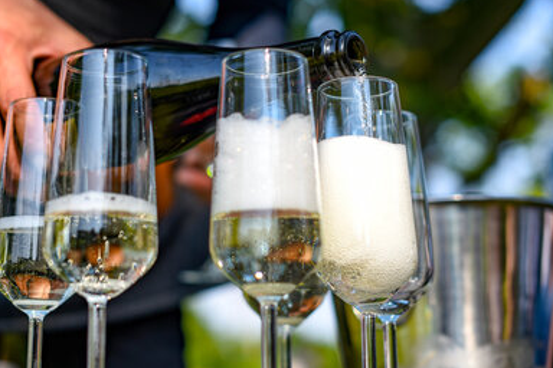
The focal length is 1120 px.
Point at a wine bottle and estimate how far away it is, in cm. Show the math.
Position in the image: (200, 79)
Endpoints: (39, 94), (365, 56)
Apparent span = sqrt((365 - 39)^2 + (94 - 56)^2) = 328 px
Actual span ≈ 25.5 cm
Distance from the camera = focal length * actual span / apparent span = 1120 * 25.5 / 328 = 87.1 cm
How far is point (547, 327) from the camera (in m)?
1.009
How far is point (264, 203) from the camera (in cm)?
71.6
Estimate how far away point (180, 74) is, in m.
0.873
